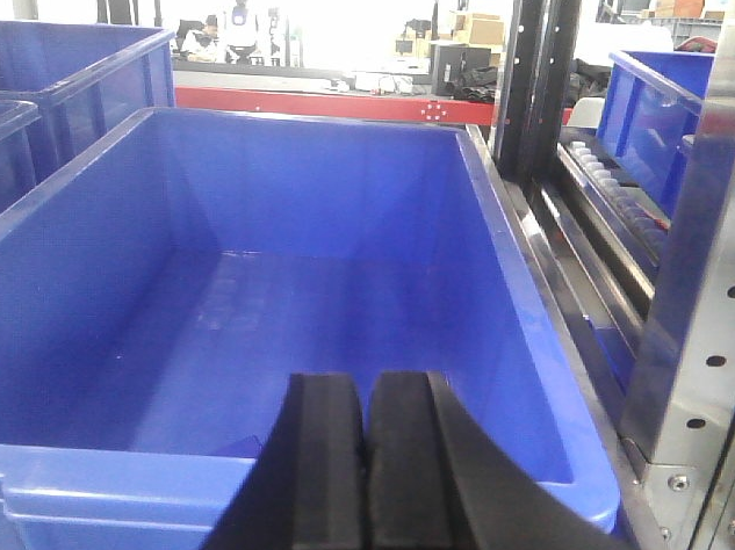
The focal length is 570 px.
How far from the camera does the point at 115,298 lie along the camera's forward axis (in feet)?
1.76

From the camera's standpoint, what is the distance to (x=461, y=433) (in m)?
0.09

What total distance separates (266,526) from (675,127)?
919mm

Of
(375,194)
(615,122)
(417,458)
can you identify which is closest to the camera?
(417,458)

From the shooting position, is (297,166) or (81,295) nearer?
(81,295)

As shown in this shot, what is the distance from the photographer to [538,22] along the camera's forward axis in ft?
2.90

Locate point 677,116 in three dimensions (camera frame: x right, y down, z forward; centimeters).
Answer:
(44.2, -22.7, 82.2)

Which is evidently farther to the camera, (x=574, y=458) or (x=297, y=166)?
(x=297, y=166)

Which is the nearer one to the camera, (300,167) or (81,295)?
(81,295)

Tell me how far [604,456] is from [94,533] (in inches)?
8.42

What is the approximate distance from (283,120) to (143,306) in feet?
0.80

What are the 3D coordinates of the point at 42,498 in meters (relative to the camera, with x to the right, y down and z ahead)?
(-0.126, 0.086, 0.226)

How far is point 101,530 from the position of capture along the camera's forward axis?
233 mm

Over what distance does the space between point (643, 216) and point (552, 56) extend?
0.946ft

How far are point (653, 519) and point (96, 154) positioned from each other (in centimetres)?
52.1

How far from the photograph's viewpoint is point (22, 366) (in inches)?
15.61

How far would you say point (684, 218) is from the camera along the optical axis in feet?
1.25

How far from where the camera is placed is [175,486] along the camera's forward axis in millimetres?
229

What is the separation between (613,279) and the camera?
2.344 feet

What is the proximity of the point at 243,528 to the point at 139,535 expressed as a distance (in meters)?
0.19

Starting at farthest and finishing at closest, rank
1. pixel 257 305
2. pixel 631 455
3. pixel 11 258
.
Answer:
1. pixel 257 305
2. pixel 631 455
3. pixel 11 258

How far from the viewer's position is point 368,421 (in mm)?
96

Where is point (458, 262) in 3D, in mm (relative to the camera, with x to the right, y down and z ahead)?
(85, -11, 540)
